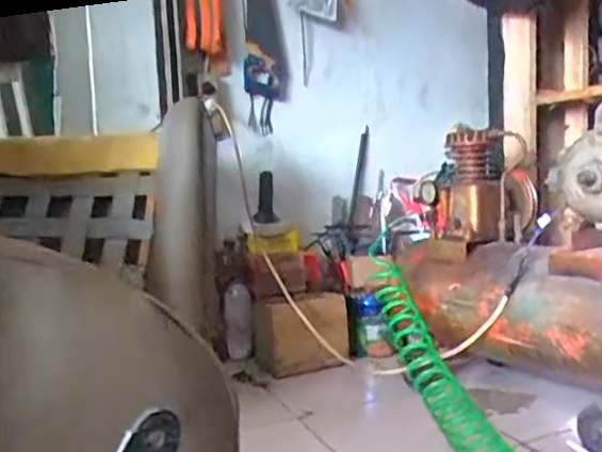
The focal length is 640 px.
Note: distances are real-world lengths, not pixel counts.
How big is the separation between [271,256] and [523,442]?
0.845 m

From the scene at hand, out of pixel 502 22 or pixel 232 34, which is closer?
pixel 502 22

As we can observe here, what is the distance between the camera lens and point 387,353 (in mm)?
1561

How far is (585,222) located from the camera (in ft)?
3.469

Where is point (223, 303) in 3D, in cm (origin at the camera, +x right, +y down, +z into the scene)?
(-20.5, 20.3, 168.0)

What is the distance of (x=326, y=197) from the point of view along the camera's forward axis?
207.7 centimetres

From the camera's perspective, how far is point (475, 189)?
1330 mm

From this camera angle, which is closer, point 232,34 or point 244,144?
point 244,144

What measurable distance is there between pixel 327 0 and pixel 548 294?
3.935ft

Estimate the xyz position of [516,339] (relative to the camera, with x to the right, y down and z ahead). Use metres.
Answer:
(0.374, 0.197, 1.098)

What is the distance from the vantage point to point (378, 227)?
1.822m

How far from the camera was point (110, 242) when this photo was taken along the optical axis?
129.7 cm

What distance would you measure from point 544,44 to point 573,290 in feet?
2.332

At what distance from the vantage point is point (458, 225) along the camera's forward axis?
1.332 m

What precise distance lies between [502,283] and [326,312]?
513 millimetres

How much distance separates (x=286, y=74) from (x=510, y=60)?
708 mm

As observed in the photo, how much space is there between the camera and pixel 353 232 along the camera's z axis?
72.32 inches

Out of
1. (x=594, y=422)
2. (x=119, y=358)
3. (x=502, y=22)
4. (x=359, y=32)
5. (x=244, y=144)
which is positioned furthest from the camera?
(x=359, y=32)

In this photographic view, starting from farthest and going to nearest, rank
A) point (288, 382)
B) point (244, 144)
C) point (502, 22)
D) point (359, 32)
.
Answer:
point (359, 32)
point (244, 144)
point (502, 22)
point (288, 382)

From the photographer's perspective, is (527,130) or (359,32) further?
(359,32)

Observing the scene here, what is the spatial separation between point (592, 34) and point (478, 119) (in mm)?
830

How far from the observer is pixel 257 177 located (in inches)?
70.12

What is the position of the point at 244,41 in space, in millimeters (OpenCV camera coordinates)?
(-177, -581, 2006)
